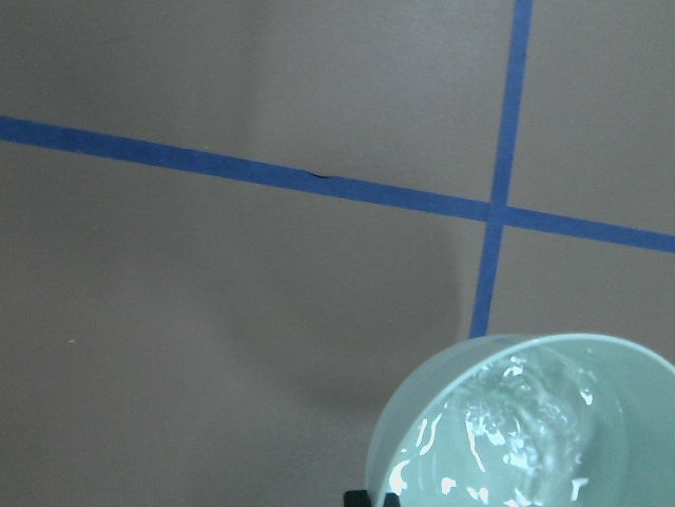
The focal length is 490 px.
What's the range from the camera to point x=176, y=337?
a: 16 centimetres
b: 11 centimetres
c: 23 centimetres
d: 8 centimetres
c
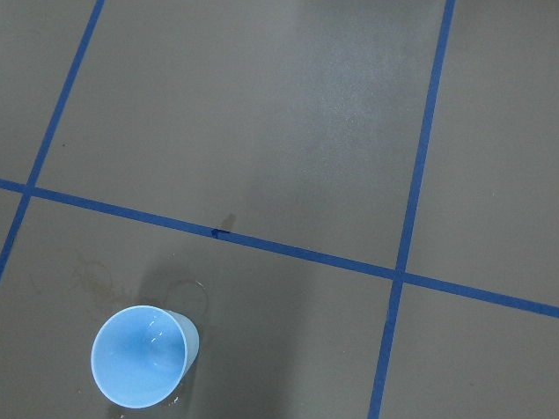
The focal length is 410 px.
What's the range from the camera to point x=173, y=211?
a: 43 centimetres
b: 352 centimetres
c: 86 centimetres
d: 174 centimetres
a
